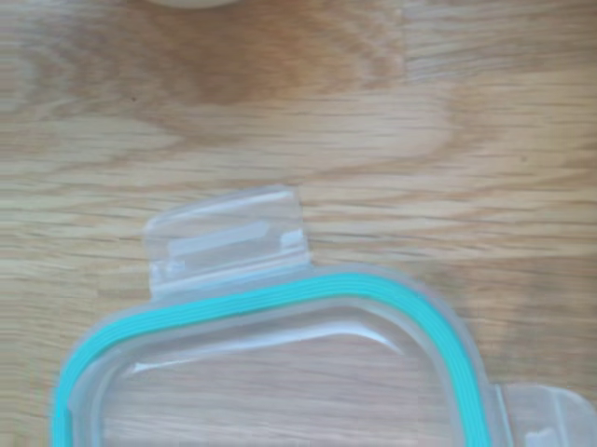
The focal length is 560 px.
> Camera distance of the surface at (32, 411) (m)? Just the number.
0.180
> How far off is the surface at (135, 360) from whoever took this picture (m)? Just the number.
0.174
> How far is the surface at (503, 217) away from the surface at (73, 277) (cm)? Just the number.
13.2
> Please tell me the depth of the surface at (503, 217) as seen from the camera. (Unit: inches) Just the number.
6.1
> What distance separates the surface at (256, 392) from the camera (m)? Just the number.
0.166
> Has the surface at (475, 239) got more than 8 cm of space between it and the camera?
Yep
